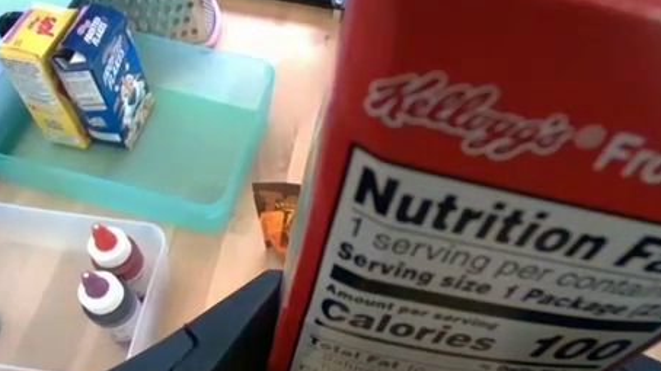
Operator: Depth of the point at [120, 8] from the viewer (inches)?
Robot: 21.0
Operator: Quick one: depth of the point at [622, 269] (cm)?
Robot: 4.0
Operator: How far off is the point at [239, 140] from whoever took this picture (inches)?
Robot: 20.5
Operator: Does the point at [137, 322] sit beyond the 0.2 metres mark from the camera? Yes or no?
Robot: Yes
